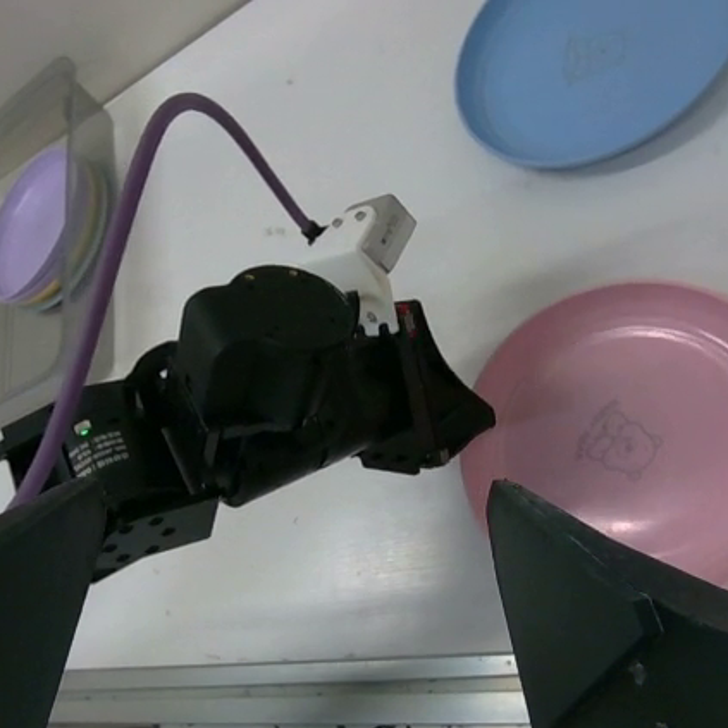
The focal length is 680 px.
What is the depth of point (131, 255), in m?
0.761
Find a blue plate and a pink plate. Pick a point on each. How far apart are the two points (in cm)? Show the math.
Blue plate: at (565, 81), depth: about 49.0 cm
Pink plate: at (656, 412), depth: about 41.1 cm
Offset in the image plane: about 24.3 cm
Depth offset = 49.0 - 41.1 = 7.9 cm
Distance = sqrt(offset in the image plane^2 + depth offset^2) = sqrt(24.3^2 + 7.9^2) = 25.6 cm
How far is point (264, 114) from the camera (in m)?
0.686
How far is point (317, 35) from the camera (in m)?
0.668
